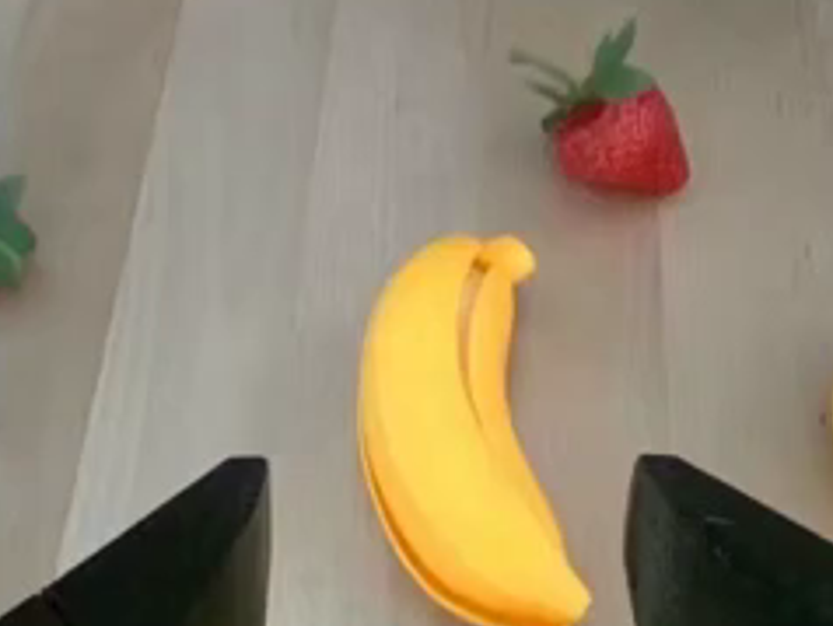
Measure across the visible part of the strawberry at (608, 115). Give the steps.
Physical size ≈ 2.9 cm
Opposite edges: (553, 139), (663, 93)
Apparent size = √((663 - 553)² + (139 - 93)²) = 119 px
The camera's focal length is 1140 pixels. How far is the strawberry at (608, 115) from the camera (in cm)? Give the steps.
Distance = focal length · physical size / apparent size = 1140 · 2.9 / 119 = 27.8 cm
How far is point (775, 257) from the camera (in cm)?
28.9
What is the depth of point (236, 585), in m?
0.086
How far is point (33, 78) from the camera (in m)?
0.334
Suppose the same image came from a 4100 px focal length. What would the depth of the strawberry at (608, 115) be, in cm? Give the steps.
Distance = focal length · physical size / apparent size = 4100 · 2.9 / 119 = 99.9 cm
